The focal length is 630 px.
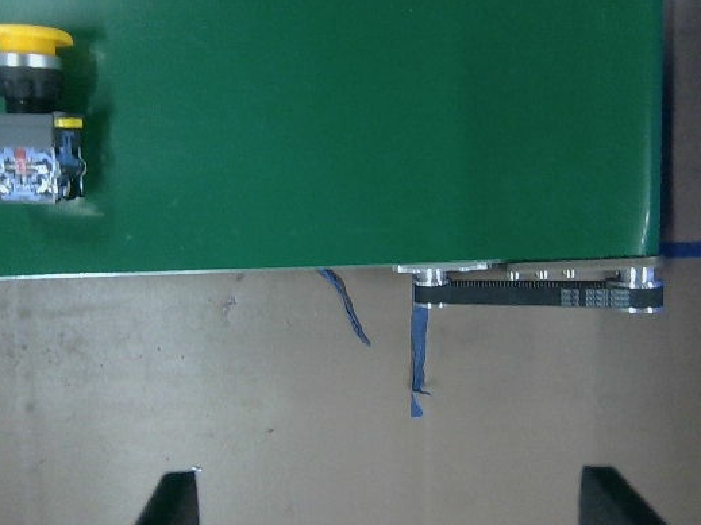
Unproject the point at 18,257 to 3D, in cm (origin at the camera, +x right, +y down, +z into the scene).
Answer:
(-16.7, -0.3, 31.3)

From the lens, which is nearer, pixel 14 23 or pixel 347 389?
pixel 14 23

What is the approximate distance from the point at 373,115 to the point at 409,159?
1.11 inches

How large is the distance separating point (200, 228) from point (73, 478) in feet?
0.678

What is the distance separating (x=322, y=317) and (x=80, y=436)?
172mm

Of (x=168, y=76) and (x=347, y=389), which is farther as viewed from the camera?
(x=347, y=389)

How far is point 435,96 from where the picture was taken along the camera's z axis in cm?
30.7

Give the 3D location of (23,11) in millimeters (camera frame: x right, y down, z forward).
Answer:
(-159, -123, 301)

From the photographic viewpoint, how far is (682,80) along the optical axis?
14.76 inches

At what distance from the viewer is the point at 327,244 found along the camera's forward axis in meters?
0.313

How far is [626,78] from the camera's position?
12.09 inches

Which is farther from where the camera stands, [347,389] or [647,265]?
[347,389]

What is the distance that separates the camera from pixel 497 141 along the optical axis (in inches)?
12.19

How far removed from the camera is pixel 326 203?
1.022 feet

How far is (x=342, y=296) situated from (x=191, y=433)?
13.1 cm

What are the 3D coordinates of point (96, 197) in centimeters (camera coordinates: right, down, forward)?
(-12.7, -3.2, 31.1)

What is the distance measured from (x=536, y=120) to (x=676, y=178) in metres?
0.130

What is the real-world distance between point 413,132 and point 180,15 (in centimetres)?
12.6

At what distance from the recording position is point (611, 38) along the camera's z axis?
0.996 feet

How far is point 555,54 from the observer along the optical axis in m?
0.304

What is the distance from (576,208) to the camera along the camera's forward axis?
1.025 ft
